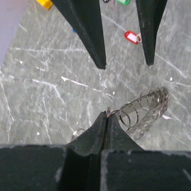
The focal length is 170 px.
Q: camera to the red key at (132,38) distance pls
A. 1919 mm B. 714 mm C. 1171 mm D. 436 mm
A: D
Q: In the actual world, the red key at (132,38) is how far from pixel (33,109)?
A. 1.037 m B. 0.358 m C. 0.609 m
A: B
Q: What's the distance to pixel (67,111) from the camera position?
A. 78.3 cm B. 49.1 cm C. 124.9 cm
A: B
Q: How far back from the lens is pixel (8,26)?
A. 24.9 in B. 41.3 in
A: A
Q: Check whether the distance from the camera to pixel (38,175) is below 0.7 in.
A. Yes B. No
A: B
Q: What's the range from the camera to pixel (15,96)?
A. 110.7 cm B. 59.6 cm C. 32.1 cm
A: B
